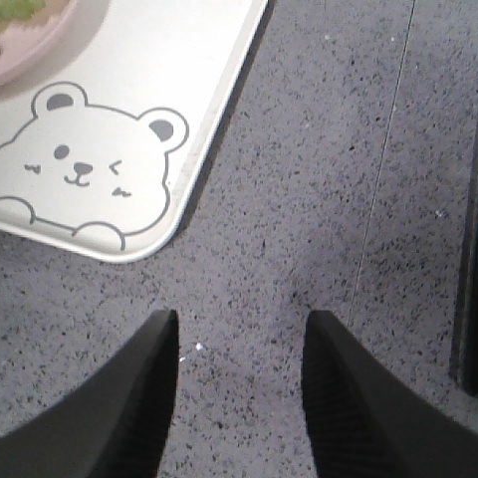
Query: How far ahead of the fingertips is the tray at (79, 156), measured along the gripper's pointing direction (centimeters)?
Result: Approx. 19.4 centimeters
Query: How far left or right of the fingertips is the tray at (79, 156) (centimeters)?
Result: Left: 9.7 centimeters
